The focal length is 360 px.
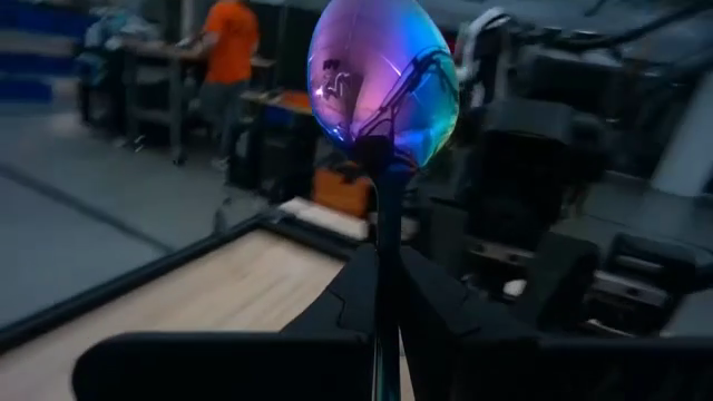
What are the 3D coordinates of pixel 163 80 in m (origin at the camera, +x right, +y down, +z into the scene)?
(-1.890, -1.189, 3.459)

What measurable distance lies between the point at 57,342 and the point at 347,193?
2292 millimetres

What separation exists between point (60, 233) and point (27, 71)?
3.153 m

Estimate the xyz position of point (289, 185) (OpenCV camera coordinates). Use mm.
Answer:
(-571, -150, 2961)

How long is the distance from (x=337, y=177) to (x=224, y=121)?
1.408 metres

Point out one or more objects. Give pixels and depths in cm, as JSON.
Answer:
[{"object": "orange shirt", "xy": [228, 55], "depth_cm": 309.8}]

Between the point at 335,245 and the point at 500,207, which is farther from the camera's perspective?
the point at 335,245

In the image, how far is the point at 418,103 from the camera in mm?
97

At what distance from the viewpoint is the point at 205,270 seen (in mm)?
547

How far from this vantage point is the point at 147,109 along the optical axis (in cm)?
347.7

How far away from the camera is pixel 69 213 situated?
7.500ft

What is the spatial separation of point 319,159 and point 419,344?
306.0cm

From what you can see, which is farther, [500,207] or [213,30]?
[213,30]

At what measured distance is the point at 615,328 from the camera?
0.707 ft

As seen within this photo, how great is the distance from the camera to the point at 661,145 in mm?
4472

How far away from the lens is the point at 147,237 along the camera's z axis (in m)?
2.184

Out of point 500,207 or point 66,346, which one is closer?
point 500,207

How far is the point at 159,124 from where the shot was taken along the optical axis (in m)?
3.600
